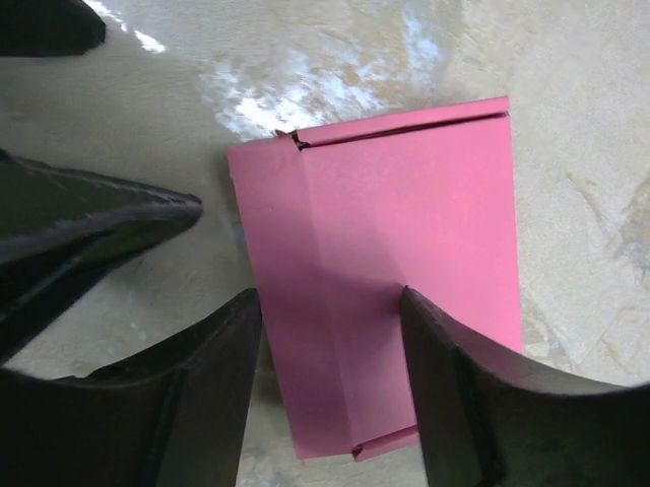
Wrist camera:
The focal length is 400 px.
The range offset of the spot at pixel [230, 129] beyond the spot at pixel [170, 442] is 7.9 centimetres.
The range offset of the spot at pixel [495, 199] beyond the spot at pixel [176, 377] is 8.0 centimetres.
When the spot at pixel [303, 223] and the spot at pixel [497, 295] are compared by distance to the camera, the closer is the spot at pixel [303, 223].
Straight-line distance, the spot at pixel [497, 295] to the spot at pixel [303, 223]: 8.5 centimetres.
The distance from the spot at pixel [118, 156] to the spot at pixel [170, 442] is 10.7 centimetres.
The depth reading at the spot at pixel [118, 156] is 13.8 centimetres.
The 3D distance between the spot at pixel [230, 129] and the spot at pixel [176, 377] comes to 10.1 centimetres.
